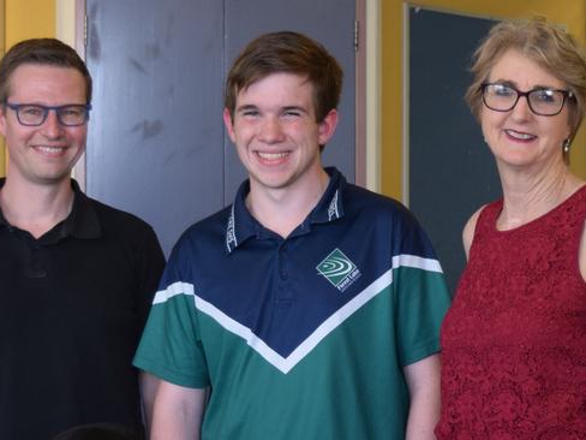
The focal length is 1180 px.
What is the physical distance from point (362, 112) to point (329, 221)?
216 centimetres

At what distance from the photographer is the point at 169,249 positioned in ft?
14.5

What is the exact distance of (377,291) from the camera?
93.2 inches

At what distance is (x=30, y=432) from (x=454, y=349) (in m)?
0.97

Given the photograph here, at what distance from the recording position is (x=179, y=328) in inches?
97.4

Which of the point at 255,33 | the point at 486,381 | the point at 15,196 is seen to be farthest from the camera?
the point at 255,33

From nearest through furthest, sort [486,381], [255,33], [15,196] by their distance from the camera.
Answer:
1. [486,381]
2. [15,196]
3. [255,33]

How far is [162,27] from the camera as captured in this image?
14.4 feet

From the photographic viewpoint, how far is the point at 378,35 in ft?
15.0

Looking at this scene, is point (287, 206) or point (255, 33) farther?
point (255, 33)

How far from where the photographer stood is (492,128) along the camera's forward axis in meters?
2.23

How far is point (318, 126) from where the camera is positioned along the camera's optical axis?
2.41 metres

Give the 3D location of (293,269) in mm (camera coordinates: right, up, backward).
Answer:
(1, -101, -2379)

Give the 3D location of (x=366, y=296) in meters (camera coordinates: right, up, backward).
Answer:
(0.15, -0.15, -2.36)

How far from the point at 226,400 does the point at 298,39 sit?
76 cm

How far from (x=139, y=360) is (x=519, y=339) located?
846mm

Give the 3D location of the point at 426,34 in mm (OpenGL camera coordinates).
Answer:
(550, 762, -4831)

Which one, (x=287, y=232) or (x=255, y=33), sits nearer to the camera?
(x=287, y=232)

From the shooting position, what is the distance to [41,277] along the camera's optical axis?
2656mm

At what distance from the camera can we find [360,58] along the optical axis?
14.9 ft

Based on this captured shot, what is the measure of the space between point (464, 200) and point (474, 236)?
2.55m

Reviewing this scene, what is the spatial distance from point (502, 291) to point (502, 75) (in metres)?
0.41
